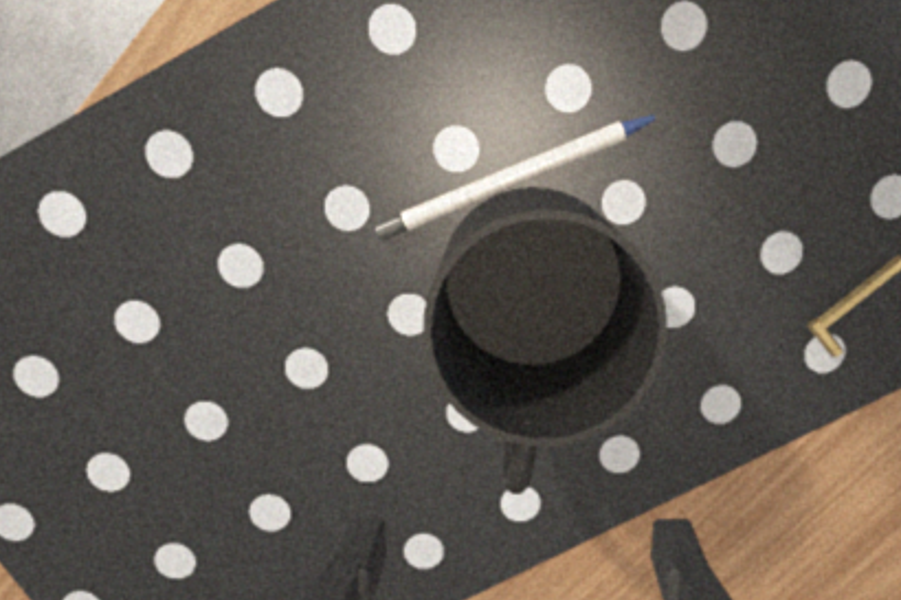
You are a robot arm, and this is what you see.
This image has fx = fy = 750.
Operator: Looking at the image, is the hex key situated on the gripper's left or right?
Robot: right
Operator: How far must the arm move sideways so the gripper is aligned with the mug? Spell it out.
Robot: one centimetre to the right
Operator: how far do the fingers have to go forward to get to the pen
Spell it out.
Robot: eighteen centimetres
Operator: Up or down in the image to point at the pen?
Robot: up
